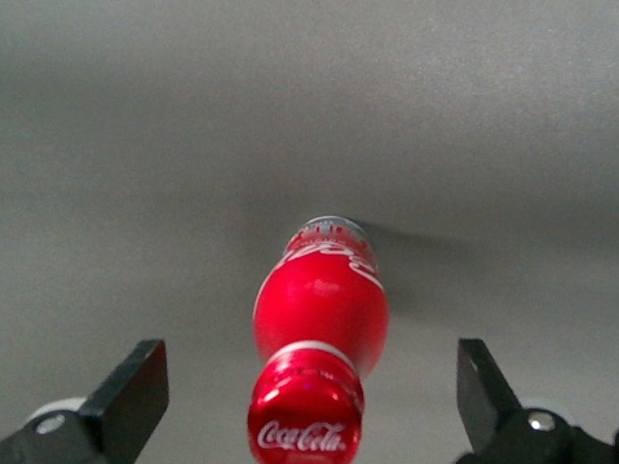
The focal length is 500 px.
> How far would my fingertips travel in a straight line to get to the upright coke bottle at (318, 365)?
1.1 in
